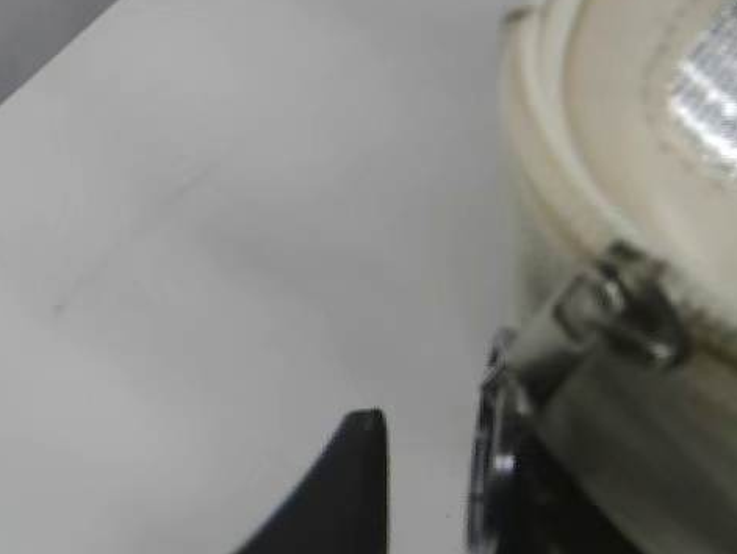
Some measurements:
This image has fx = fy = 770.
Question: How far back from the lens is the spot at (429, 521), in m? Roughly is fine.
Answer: 0.20 meters.

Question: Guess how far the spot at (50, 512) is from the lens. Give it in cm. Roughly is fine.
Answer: 22 centimeters.

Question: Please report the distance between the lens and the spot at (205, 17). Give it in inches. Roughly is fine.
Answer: 12 inches.

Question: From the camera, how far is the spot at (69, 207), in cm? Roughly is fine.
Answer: 27 centimeters.

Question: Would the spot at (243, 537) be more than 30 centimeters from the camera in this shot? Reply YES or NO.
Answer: NO.

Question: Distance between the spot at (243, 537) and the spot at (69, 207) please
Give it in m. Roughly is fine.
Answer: 0.13 meters.

